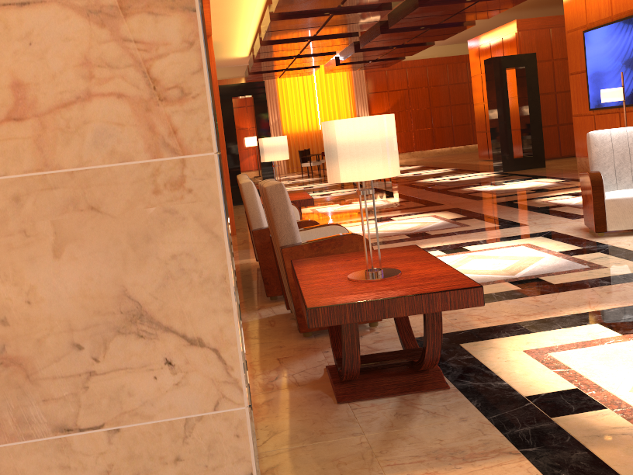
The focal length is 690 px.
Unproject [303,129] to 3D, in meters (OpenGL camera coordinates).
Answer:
(-0.48, 4.07, -25.66)

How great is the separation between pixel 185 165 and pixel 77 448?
690 millimetres

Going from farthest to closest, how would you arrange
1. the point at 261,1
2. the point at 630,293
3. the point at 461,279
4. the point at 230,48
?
the point at 230,48 → the point at 261,1 → the point at 630,293 → the point at 461,279

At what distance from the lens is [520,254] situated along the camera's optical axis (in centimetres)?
604

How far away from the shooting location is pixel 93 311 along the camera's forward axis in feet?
5.10

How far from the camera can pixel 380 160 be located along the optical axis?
118 inches

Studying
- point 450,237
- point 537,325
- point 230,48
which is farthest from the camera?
point 230,48

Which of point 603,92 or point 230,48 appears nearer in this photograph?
point 603,92

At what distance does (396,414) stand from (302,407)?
0.45 meters

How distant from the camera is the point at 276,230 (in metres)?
4.20

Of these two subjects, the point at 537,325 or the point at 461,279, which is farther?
the point at 537,325

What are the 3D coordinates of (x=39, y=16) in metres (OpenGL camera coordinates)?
(-0.60, 0.48, -1.46)

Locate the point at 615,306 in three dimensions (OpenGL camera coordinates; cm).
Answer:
(179, -41, -420)

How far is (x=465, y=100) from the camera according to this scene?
86.9 ft

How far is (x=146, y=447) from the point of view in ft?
5.29

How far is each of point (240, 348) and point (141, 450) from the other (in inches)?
12.8

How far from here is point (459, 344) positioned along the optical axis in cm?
381

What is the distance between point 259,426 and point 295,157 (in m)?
23.1

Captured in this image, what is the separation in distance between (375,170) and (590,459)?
1376 mm

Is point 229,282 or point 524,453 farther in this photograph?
point 524,453

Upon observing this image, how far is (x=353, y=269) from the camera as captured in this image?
343cm

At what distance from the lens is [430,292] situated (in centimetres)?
280

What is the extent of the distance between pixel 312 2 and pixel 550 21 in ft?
28.6
